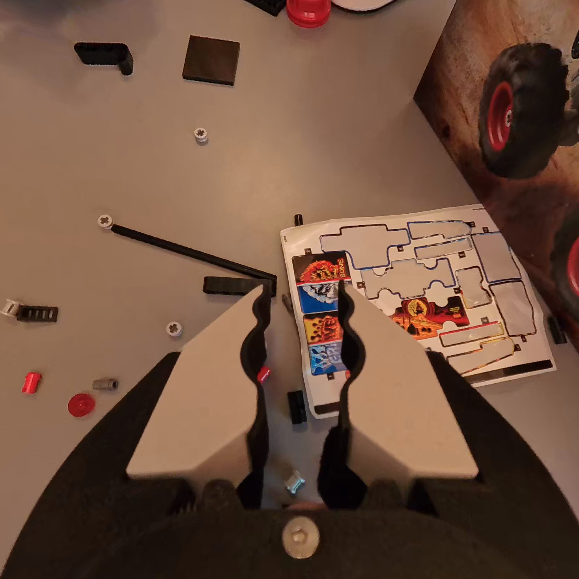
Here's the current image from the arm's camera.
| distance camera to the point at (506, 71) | 15.6 centimeters |
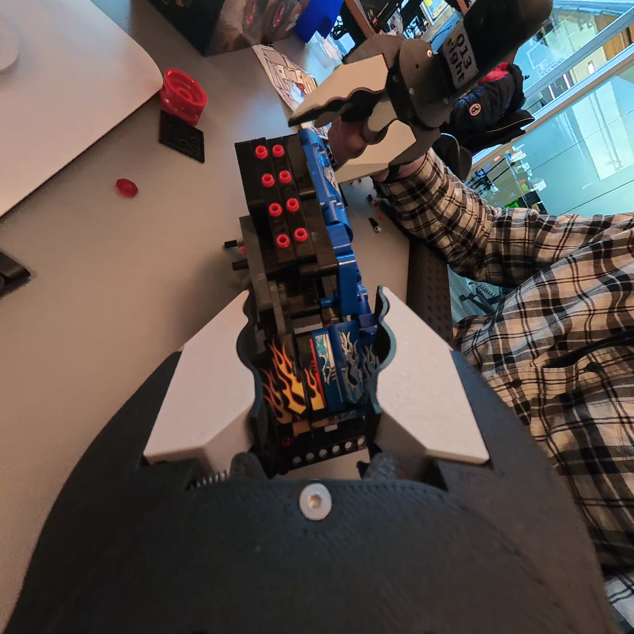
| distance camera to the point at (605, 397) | 27.0 centimeters |
